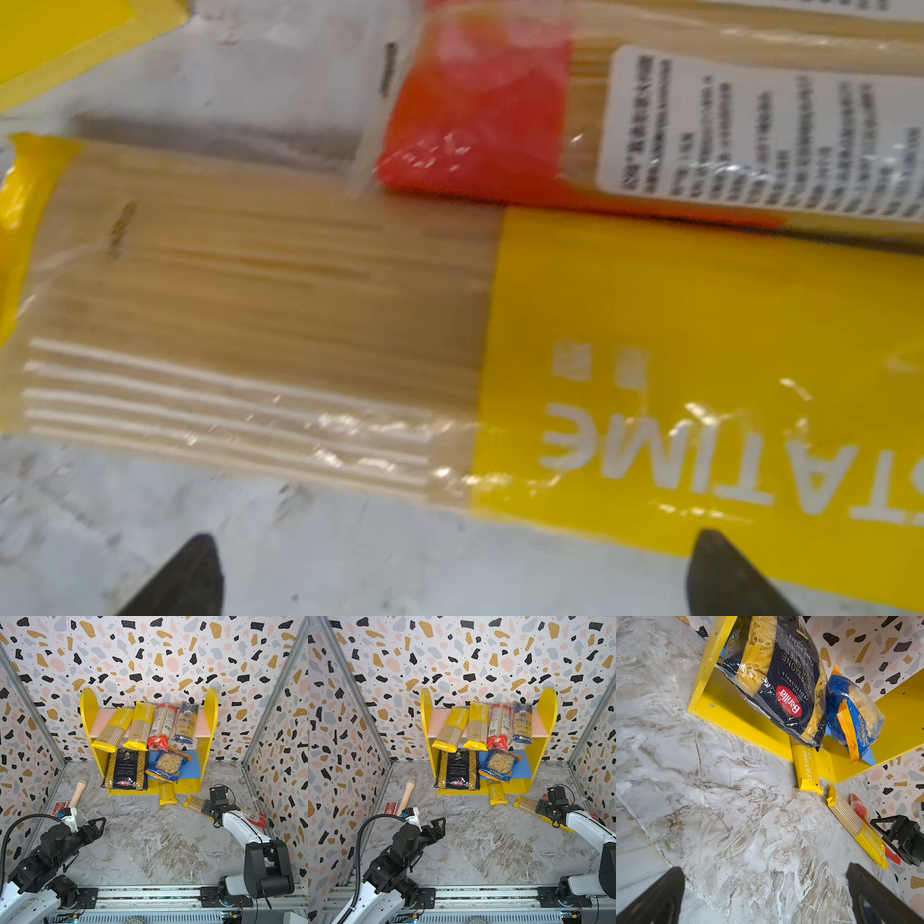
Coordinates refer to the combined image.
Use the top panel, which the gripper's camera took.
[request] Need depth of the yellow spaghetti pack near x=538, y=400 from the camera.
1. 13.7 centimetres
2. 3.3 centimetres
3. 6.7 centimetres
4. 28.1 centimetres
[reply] 1
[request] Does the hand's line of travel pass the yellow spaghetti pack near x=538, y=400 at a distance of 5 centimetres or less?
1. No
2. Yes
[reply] 2
